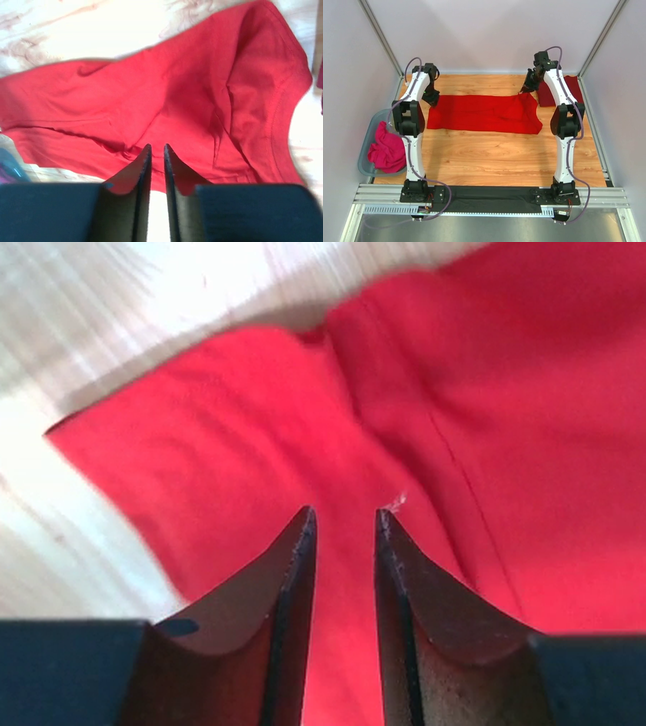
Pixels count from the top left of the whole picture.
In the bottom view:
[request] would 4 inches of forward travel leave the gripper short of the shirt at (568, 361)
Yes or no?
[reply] No.
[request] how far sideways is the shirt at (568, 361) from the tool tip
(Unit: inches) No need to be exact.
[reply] 3 inches right.
